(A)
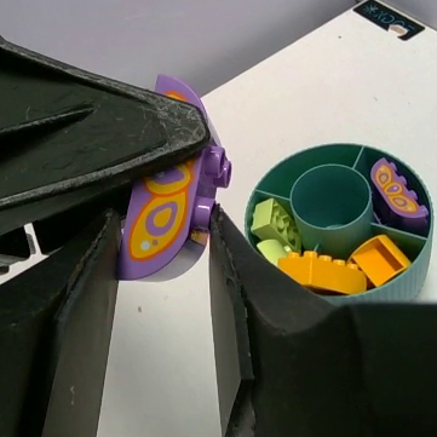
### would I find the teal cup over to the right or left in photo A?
right

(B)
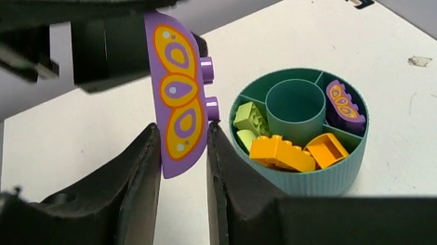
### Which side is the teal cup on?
right

